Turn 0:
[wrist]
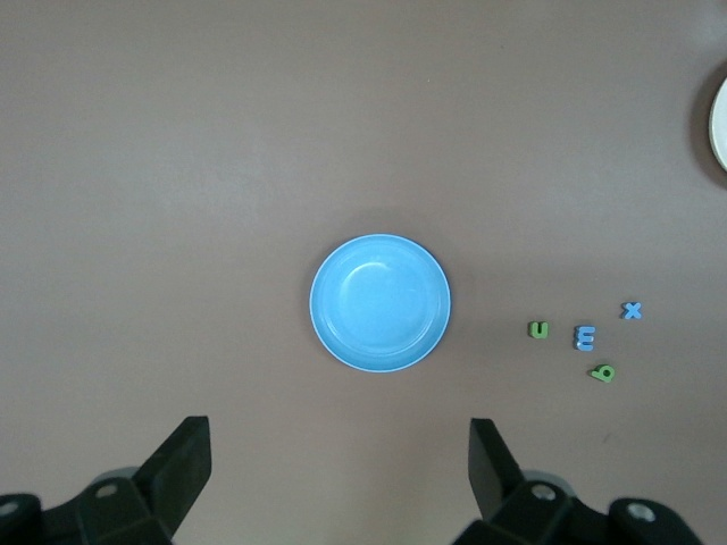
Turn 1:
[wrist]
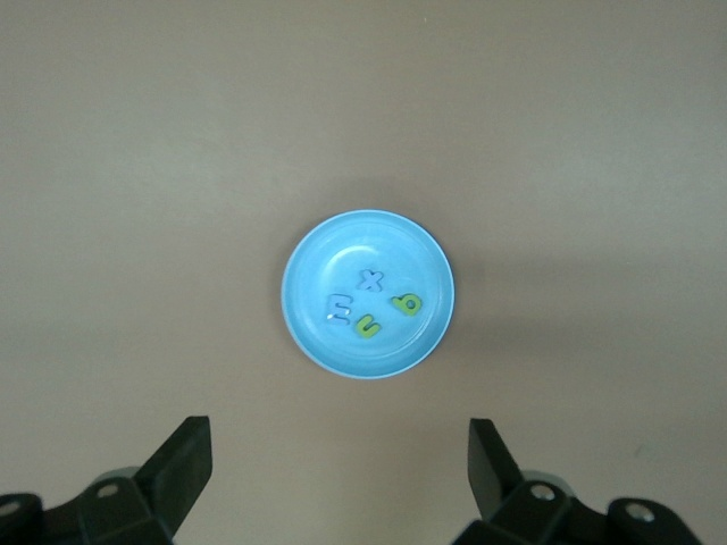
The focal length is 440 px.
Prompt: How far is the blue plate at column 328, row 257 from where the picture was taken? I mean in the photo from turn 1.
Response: 52.7 cm

